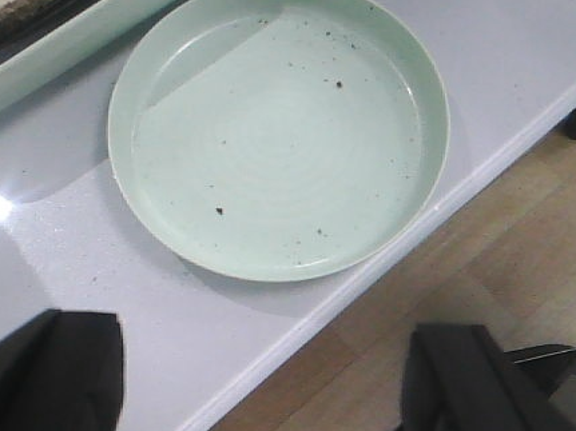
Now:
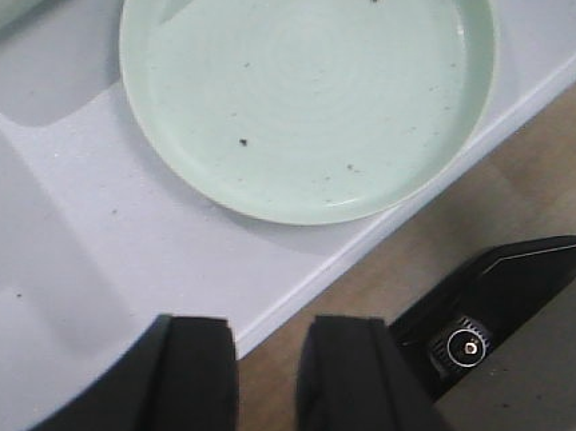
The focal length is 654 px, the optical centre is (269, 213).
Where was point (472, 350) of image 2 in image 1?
out of view
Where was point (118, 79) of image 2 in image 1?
[105, 157]
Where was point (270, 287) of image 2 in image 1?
[246, 349]
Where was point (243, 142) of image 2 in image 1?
[220, 210]
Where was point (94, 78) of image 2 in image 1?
[82, 157]
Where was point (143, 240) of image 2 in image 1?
[123, 306]
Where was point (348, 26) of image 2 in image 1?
[315, 108]
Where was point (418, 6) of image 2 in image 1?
[378, 91]
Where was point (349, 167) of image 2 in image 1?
[320, 232]
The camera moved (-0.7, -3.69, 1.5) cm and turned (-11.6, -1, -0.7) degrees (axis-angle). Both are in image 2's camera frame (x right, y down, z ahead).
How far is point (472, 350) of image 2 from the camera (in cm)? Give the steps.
Match in image 1: out of view, so can't triangulate
Estimated depth ≈ 90.5 cm
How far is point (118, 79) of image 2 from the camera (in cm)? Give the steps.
Match in image 1: (105, 157)
Lens distortion: small
Corrected for the turn = (105, 157) rotated by (11.6, 1, 0.7) degrees = (112, 18)
Disparity in y = 18 - 79 = -61 px
Pixels from centre = 18 - 213 = -195 px
Depth = (focal length × move down - pixels from centre × move ahead) / disparity = (654 × (-3.69) - (-195) × 1.5) / (-61) = (-2413.26 - (-292.5)) / (-61) = -2120.76 / (-61) = 34.8 cm
